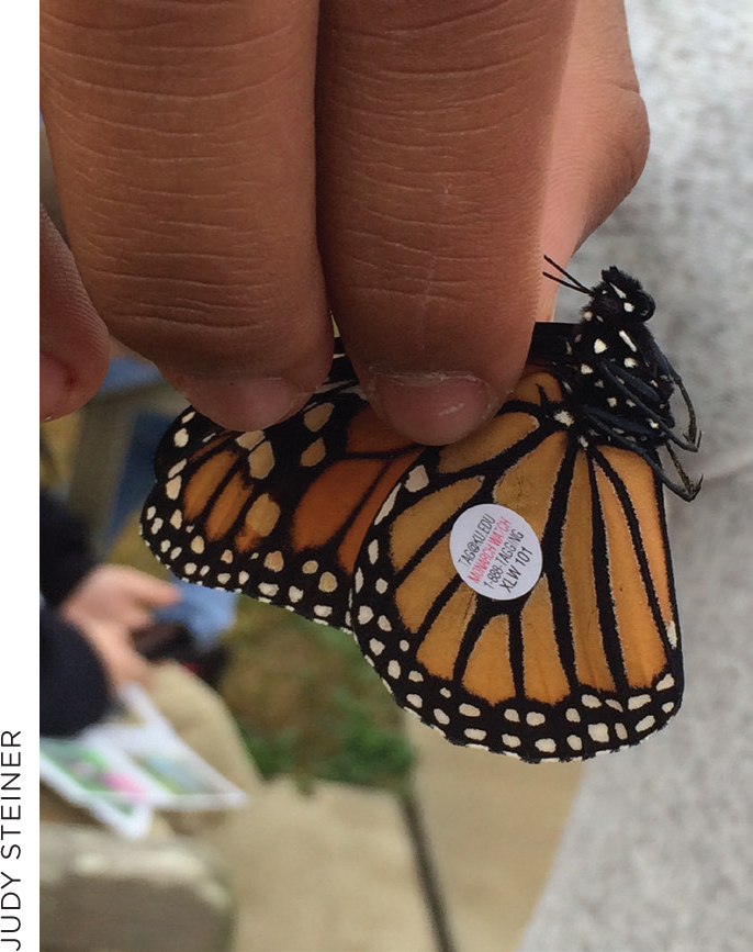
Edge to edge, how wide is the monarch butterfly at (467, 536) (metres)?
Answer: ~0.049 metres.
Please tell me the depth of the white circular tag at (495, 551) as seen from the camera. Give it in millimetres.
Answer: ~112 millimetres.
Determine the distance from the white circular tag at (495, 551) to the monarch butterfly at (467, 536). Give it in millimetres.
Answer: ~3 millimetres.
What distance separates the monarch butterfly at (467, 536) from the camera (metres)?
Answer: ~0.113 metres.
